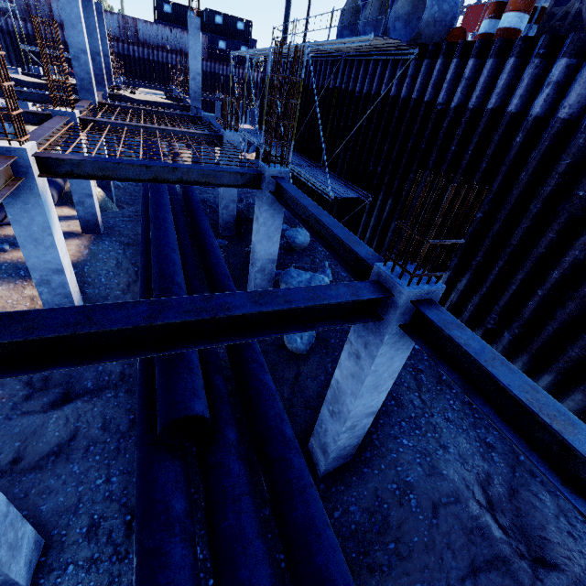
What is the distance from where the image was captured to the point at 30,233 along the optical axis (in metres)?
5.84

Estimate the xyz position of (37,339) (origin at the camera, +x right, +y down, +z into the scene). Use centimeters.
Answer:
(-195, 35, 224)

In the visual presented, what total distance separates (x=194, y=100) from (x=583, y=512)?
22.0 meters

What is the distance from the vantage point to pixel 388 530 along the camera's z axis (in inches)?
189

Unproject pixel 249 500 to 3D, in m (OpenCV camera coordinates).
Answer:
(-0.57, 2.71, 3.83)

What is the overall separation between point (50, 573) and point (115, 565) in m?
0.81

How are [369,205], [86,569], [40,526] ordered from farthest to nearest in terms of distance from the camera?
[369,205]
[40,526]
[86,569]

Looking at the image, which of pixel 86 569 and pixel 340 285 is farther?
pixel 86 569

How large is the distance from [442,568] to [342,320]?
164 inches

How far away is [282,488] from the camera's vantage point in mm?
3996

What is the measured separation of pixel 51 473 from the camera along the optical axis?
5.34 meters

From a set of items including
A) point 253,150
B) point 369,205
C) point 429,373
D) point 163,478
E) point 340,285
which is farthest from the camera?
point 253,150

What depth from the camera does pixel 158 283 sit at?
621 cm

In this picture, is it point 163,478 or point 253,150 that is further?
point 253,150

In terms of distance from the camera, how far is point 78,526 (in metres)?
4.65

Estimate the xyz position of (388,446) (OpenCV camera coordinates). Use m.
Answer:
(1.84, 2.95, 5.63)

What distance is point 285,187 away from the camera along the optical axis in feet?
20.8

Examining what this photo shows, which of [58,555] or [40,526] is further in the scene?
[40,526]

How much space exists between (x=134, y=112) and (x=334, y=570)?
645 inches

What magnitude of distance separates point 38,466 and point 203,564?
11.6 feet

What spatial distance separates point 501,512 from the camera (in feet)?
15.8

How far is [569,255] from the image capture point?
5.39m

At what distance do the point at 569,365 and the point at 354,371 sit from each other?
456 cm
